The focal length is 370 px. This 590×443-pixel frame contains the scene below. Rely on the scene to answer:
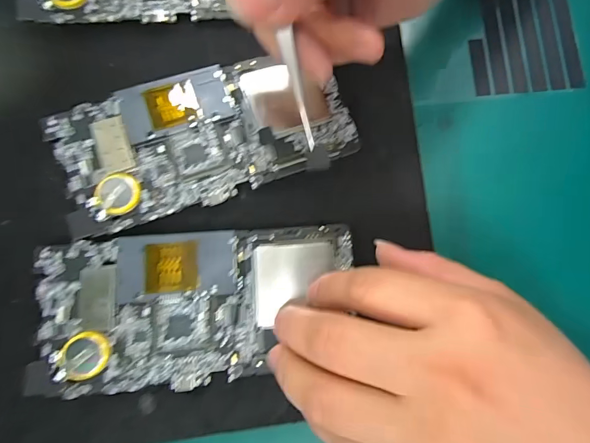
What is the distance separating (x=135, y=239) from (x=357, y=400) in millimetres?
138

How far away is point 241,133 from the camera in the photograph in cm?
21.4

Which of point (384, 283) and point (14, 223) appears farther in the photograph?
point (14, 223)

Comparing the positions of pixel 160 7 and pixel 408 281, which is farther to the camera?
pixel 160 7

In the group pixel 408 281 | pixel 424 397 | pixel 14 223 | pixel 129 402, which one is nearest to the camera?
pixel 424 397

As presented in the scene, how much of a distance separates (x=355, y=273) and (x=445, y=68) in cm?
16.2

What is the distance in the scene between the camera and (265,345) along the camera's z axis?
0.640 feet

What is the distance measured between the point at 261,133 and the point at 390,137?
76 mm

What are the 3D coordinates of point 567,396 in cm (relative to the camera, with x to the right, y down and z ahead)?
(9.4, 6.0, 11.6)

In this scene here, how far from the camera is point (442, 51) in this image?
231 mm

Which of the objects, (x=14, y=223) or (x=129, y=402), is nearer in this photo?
(x=129, y=402)

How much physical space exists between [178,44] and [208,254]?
13.2 cm

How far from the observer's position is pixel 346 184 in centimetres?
21.5

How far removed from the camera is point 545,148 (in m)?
0.219

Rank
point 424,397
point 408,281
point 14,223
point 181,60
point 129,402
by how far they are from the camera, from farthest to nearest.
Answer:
1. point 181,60
2. point 14,223
3. point 129,402
4. point 408,281
5. point 424,397

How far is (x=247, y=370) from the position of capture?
194 mm

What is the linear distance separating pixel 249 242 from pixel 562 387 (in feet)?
0.498

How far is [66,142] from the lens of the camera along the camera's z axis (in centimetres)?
21.5

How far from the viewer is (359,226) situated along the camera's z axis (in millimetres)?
214

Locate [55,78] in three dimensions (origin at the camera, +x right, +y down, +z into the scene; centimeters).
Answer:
(-14.1, -8.6, 24.6)

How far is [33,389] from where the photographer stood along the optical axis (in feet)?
0.645

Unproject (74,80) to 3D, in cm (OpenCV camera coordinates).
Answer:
(-13.1, -8.7, 24.7)
